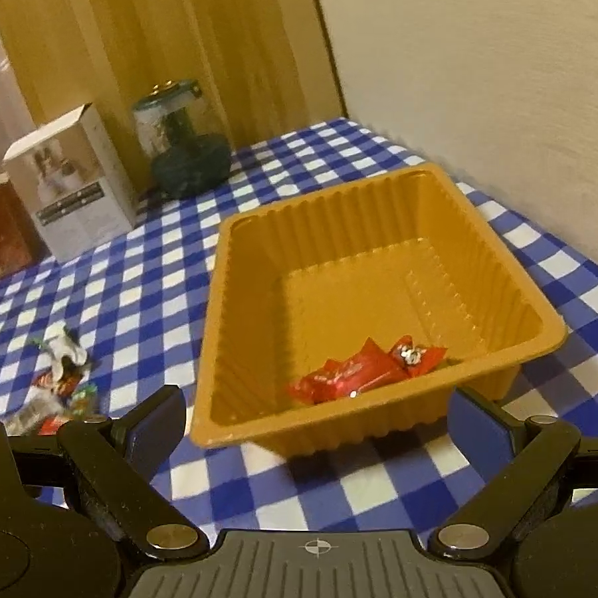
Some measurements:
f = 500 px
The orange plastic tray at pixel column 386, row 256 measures 0.212 m across.
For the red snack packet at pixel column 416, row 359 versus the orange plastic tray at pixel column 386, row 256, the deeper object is the orange plastic tray.
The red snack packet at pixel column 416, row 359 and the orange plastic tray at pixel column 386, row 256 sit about 0.157 m from each other.
